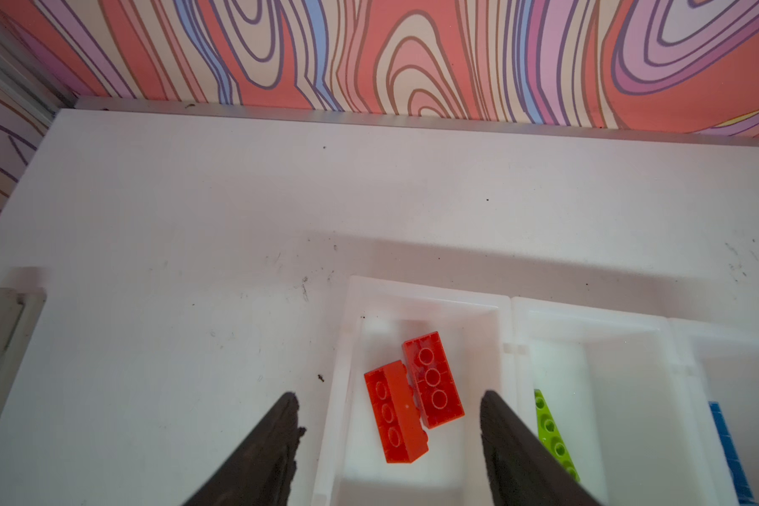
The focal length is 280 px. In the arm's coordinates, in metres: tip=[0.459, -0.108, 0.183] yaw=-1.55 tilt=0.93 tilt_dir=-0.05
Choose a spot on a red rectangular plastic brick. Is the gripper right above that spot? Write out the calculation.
Red rectangular plastic brick: at (430, 373)
Where the gripper would land: (368, 405)
Error right in the picture ~ 0.050 m
Error up in the picture ~ 0.022 m
Picture right, in the arm's axes = (cos(yaw), sin(yaw)) = (cos(-1.55), sin(-1.55)) = (0.021, -1.000)
Picture up, in the arm's axes = (-sin(yaw), cos(yaw)) = (1.000, 0.021)
Move = error right * picture right + error up * picture up = 0.050 * (0.021, -1.000) + 0.022 * (1.000, 0.021) = (0.023, -0.050) m
Goal = tip + move = (0.459, -0.108) + (0.023, -0.050) = (0.482, -0.158) m
Distance to move = sqrt(0.023**2 + (-0.050)**2) = 0.055 m
Lined up (within 0.02 m)? 0.055 >= 0.02, so no
